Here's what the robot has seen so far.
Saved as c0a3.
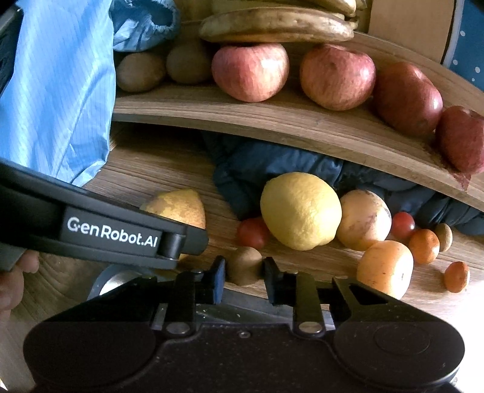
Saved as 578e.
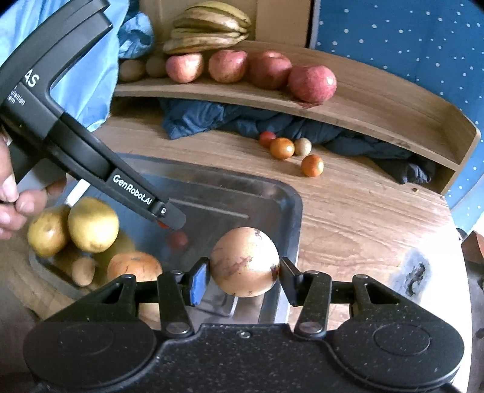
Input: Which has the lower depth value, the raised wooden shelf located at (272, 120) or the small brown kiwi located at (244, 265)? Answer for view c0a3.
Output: That's the small brown kiwi.
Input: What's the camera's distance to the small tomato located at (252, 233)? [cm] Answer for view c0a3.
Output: It's 16.8 cm away.
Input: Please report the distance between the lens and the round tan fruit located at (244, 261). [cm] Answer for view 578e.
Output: It's about 12.2 cm away.
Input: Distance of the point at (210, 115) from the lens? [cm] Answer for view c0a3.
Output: Around 17.5 cm.
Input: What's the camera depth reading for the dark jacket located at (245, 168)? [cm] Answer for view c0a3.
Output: 18.6 cm from the camera.
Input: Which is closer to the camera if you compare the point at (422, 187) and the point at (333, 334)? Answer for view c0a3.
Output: Closer: the point at (333, 334)
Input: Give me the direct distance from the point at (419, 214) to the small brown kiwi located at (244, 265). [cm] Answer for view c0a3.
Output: I get 17.5 cm.
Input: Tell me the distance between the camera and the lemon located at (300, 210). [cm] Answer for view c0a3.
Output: 14.6 cm or so.
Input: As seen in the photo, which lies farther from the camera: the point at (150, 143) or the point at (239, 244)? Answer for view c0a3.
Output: The farther one is the point at (150, 143).
